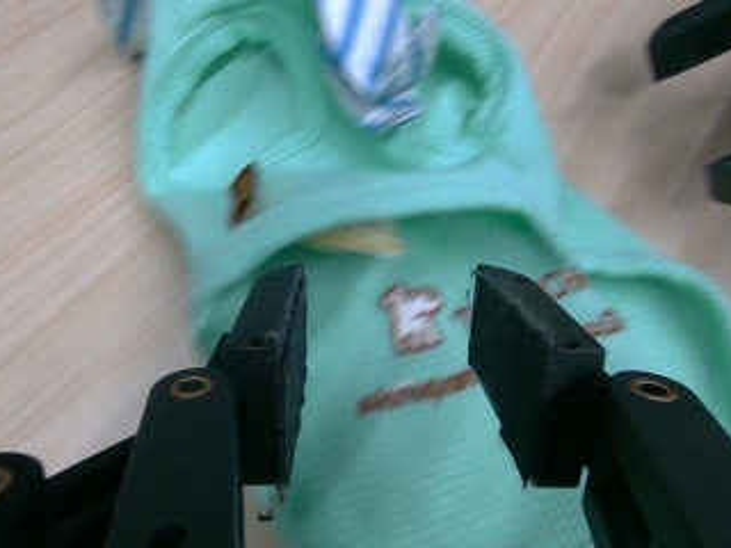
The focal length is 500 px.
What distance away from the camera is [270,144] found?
18.5cm

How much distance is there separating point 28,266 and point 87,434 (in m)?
0.062

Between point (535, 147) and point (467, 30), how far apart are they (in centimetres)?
5.3

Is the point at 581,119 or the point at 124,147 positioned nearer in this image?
the point at 124,147

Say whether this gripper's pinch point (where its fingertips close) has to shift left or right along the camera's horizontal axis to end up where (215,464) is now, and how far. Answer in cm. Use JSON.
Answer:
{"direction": "left", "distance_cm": 2.3}

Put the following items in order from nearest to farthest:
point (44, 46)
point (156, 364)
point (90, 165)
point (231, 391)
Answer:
point (231, 391) < point (156, 364) < point (90, 165) < point (44, 46)

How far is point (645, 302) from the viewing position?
0.171 m

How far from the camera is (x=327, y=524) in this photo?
0.133 meters

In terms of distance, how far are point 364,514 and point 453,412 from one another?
0.040 m

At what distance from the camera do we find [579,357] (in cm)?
7.2

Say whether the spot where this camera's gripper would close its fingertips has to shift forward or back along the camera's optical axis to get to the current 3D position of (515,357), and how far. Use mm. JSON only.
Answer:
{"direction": "back", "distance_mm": 31}

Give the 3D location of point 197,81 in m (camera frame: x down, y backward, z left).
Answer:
(-0.073, -0.185, 0.064)

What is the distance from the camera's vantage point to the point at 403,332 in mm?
162

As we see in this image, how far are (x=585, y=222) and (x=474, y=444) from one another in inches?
3.70

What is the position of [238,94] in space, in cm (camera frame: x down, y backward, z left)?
(-7.0, -19.2, 5.0)

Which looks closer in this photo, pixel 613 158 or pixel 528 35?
pixel 613 158

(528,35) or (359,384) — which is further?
(528,35)

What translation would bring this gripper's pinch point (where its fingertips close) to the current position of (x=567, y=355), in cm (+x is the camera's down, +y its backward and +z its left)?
(0.4, 4.2, -2.4)

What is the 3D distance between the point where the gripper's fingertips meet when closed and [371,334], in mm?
48

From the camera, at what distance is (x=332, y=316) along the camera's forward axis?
16.0cm

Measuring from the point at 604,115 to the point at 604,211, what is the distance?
0.178 ft

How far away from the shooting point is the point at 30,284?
0.155 metres

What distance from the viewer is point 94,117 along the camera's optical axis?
190 millimetres

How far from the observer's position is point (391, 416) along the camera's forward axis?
14.8 centimetres

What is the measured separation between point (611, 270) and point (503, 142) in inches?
2.29

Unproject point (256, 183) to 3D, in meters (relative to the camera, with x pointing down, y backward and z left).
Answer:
(-0.031, -0.172, 0.038)

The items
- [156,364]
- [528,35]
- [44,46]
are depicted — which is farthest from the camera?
[528,35]
